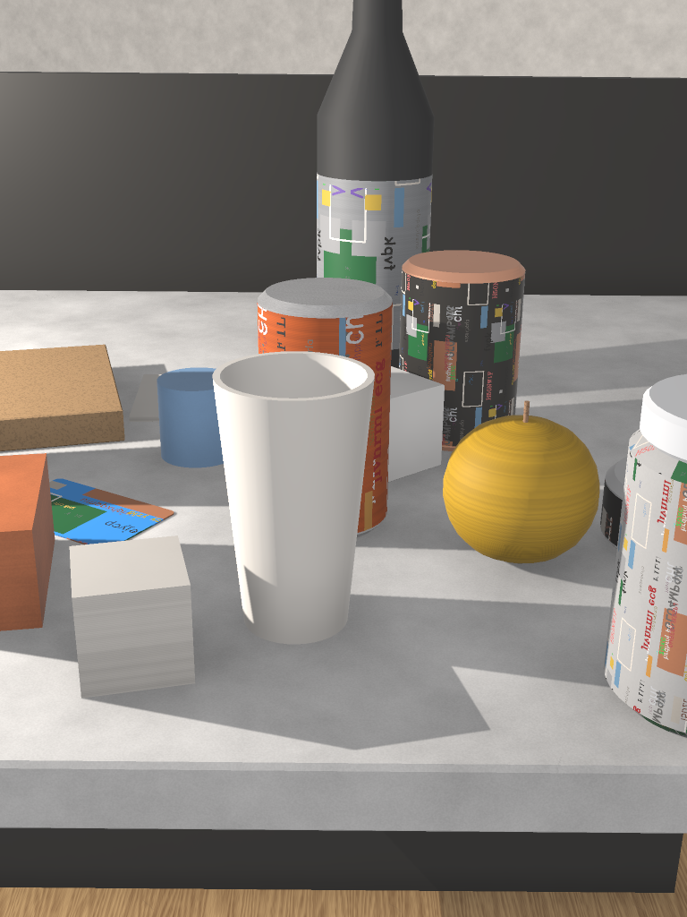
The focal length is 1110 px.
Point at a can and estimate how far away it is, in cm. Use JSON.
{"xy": [463, 333], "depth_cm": 64.3}
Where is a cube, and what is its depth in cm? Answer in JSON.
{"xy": [131, 616], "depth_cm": 42.3}
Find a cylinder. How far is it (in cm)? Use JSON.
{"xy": [189, 418], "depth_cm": 63.6}
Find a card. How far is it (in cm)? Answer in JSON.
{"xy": [99, 514], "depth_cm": 58.5}
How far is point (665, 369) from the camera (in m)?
0.83
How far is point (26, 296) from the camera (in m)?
1.03
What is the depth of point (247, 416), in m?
0.42
